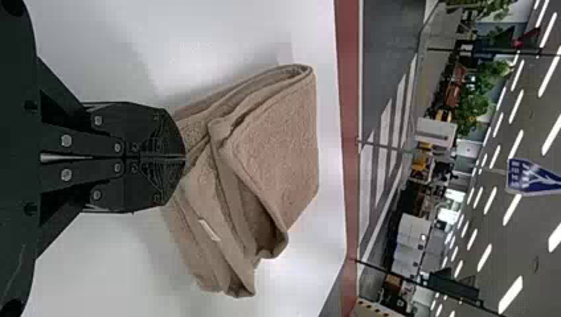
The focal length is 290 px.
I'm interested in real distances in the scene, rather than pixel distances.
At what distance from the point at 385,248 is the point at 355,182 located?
5.623 meters

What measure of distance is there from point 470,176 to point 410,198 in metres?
3.786

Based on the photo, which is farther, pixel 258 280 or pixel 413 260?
pixel 413 260

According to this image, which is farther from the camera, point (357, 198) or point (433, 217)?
point (433, 217)

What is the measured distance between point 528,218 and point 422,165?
10.514 feet

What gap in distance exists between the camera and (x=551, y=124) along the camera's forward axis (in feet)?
19.052

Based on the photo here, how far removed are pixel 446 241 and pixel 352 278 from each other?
6.809m

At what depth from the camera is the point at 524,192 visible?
253.9 centimetres

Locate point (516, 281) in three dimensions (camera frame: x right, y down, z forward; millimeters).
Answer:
(4437, 2350, 5335)

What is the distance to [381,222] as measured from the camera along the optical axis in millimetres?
7000

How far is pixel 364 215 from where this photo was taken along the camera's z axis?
16.804 ft

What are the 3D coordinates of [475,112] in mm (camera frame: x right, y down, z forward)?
(6616, -1512, 9637)

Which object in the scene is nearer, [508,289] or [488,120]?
[508,289]

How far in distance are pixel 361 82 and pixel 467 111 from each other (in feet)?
27.566

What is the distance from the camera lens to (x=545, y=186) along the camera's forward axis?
2542 mm

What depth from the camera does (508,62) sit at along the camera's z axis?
10999mm

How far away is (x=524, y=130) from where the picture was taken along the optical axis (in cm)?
753.1

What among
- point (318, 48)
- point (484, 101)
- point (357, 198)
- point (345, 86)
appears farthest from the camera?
point (484, 101)

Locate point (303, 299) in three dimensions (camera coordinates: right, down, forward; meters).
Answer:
(0.049, 0.305, 0.613)

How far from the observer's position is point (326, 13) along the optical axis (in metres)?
0.409

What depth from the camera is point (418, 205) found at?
901.9 centimetres

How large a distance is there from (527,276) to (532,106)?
4795mm

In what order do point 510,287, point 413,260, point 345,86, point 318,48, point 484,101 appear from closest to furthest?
point 318,48, point 345,86, point 510,287, point 413,260, point 484,101
